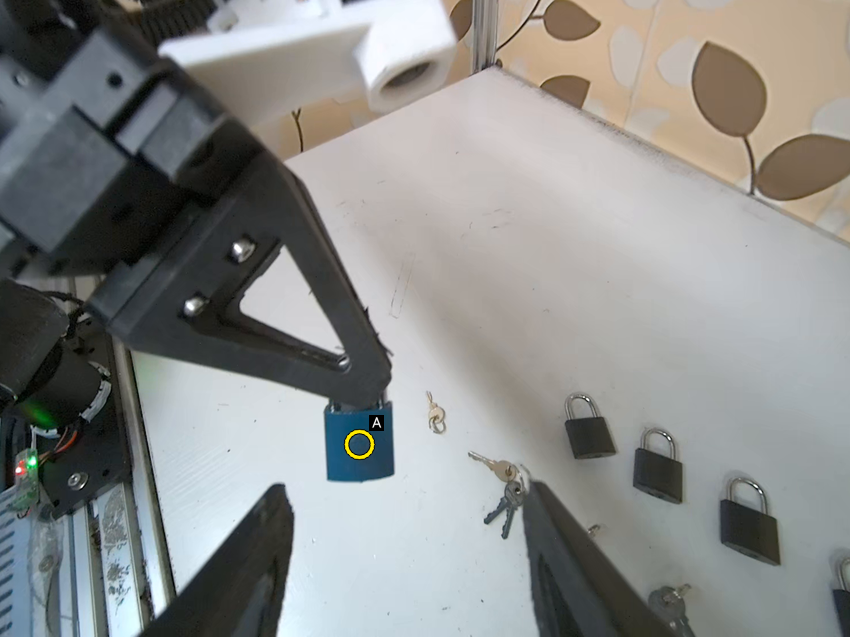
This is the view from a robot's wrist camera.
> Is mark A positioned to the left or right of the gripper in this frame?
left
